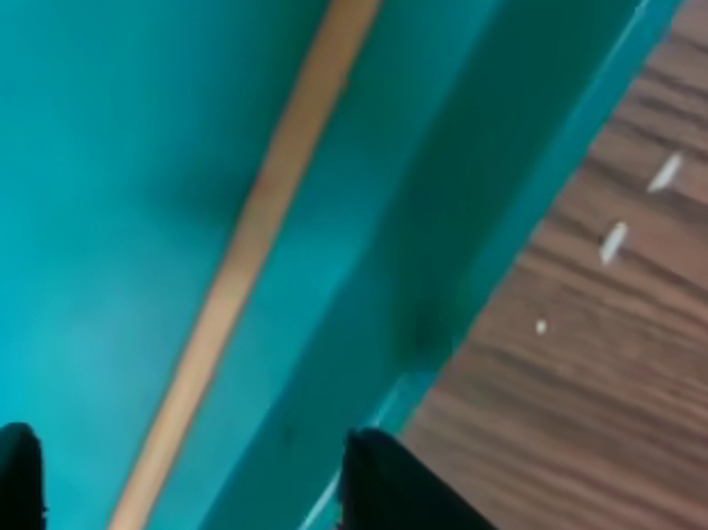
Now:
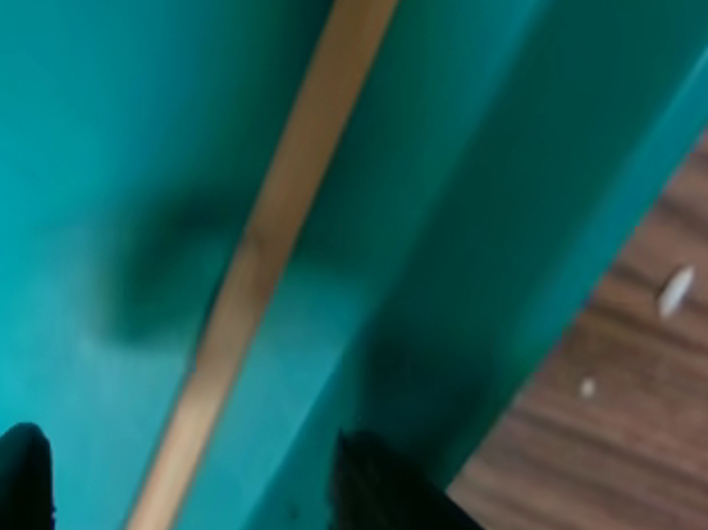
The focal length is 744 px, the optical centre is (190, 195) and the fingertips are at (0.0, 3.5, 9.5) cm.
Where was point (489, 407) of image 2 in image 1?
[452, 338]
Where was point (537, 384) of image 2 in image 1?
[495, 323]
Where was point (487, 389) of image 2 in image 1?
[450, 322]
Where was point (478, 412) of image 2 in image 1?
[442, 341]
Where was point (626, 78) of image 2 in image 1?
[567, 59]
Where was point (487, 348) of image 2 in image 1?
[455, 280]
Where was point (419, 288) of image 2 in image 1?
[401, 237]
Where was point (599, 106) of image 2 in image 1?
[547, 81]
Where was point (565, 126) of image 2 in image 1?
[520, 98]
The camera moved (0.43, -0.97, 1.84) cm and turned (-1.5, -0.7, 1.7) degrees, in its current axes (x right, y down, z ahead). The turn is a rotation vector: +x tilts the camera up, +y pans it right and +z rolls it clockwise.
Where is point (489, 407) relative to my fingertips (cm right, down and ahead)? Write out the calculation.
In image 1: (452, 338)
Lens distortion: small
Corrected for the turn = (452, 338) rotated by (1.5, 0.7, -1.7) degrees = (465, 311)
Shift in y = 311 - 407 = -96 px
Pixels from centre = 311 - 195 = 116 px
Depth = (focal length * move down - pixels from centre * move ahead) / shift = (744 * (-0.97) - 116 * 1.84) / (-96) = (-721.68 - 213.44) / (-96) = -935.12 / (-96) = 9.7 cm
Right of the camera = (x - centre x) * depth / focal length = (489 - 190) * 9.7 / 744 = 3.9 cm
Down from the camera = (y - centre y) * depth / focal length = (407 - 195) * 9.7 / 744 = 2.8 cm
From the fingertips = (right, down, depth) - fingertips = (3.9, 2.8, 9.7) - (0.0, 3.5, 9.5) = (3.9, -0.7, 0.2) cm
Is that point where the fingertips would close? maybe
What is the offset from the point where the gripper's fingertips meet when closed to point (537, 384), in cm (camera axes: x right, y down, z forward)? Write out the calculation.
In image 1: (495, 323)
Lens distortion: small
Corrected for the turn = (495, 323) rotated by (1.5, 0.7, -1.7) degrees = (508, 294)
Shift in y = 294 - 384 = -90 px
Pixels from centre = 294 - 195 = 99 px
Depth = (focal length * move down - pixels from centre * move ahead) / shift = (744 * (-0.97) - 99 * 1.84) / (-90) = (-721.68 - 182.16) / (-90) = -903.84 / (-90) = 10.0 cm
Right of the camera = (x - centre x) * depth / focal length = (537 - 190) * 10.0 / 744 = 4.7 cm
Down from the camera = (y - centre y) * depth / focal length = (384 - 195) * 10.0 / 744 = 2.5 cm
From the fingertips = (right, down, depth) - fingertips = (4.7, 2.5, 10.0) - (0.0, 3.5, 9.5) = (4.7, -1.0, 0.5) cm
Is that point where the fingertips would close? maybe
